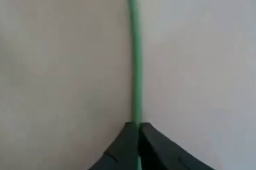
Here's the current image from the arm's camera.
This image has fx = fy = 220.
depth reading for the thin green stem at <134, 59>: 10.9 cm
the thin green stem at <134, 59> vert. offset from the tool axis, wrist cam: 3.5 cm up
